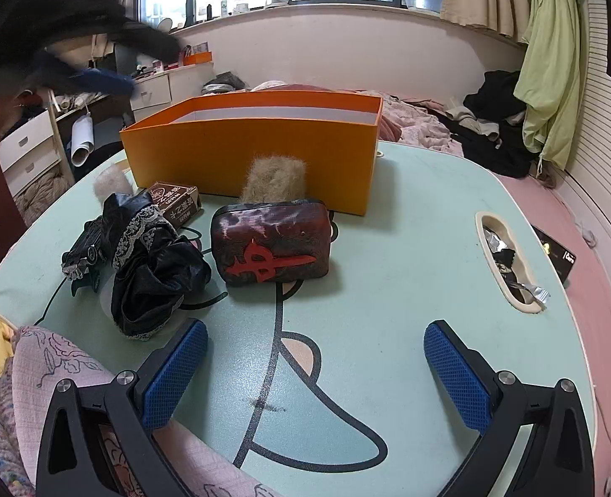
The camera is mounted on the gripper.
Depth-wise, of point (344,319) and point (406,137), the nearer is point (344,319).
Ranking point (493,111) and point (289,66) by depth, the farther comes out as point (289,66).
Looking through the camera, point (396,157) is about 26.6 centimeters away.
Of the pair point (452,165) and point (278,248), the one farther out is point (452,165).
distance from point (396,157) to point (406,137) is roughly 51.2 centimeters
